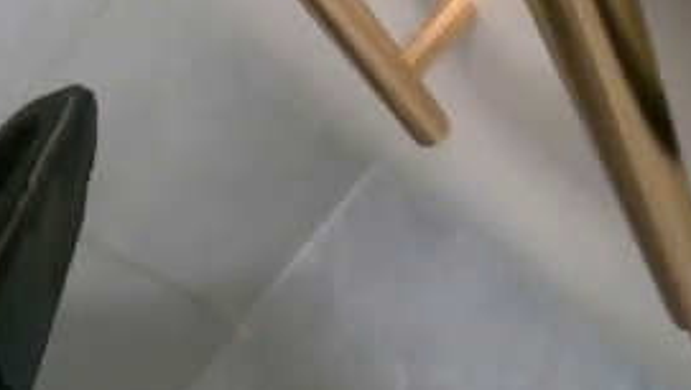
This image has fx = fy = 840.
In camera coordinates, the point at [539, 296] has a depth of 80 cm.
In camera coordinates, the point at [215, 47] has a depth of 70 cm.
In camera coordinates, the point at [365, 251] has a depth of 90 cm.
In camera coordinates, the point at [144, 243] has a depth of 77 cm.
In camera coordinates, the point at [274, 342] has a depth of 90 cm.
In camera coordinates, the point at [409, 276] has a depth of 86 cm.
